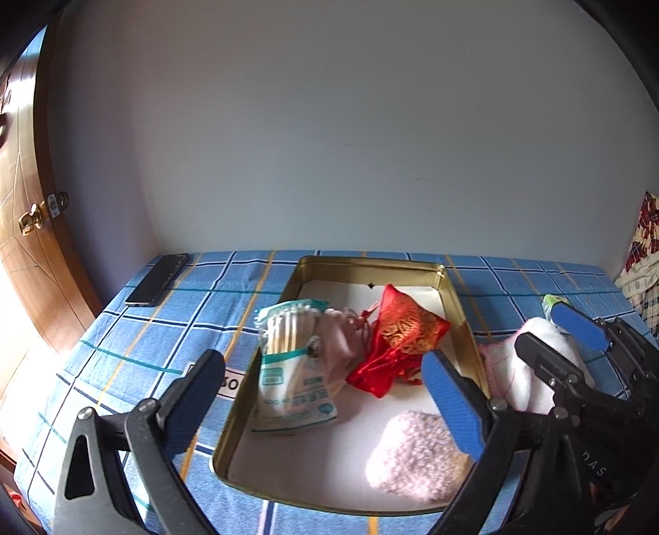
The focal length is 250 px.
Prompt: What's the range from the camera to the gold tin tray located at (371, 264) (cm)? Round it. Answer in JSON.
Response: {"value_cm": 34}

Prompt: Which is the far one, point (389, 330) or the pink fluffy pouf located at (412, 457)? Answer in JSON.
Response: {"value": "point (389, 330)"}

Prompt: The pink fluffy pouf located at (412, 457) from the gold tin tray located at (371, 264), distance (cm)? Round it. Answer in JSON.
Response: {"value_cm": 25}

Prompt: If I'm looking through this camera, how far away is point (236, 400) (cm)? Round it. Answer in JSON.
Response: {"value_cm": 17}

Prompt: If you stretched a string from point (389, 330) straight to point (438, 139), how long would it be (cm)? Round it. Answer in JSON.
Response: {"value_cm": 32}

